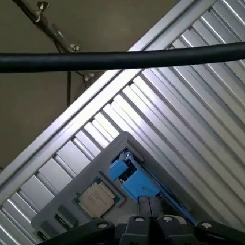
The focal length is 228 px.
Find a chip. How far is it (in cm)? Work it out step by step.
Position in the image: (97, 199)
Opposite edges: (85, 211), (108, 188)
Span in the image = sqrt((108 - 85)^2 + (211 - 188)^2) = 33 px
Physical span: about 4.8 cm
Distance from the camera = focal length * physical span / span in the image = 228 * 4.8 / 33 = 33.2 cm
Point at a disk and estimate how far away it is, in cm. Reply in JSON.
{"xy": [133, 180], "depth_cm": 18.4}
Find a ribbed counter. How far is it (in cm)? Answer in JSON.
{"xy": [234, 114], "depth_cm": 34.3}
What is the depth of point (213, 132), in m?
0.345
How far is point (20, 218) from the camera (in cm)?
35.2
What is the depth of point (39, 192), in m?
0.350
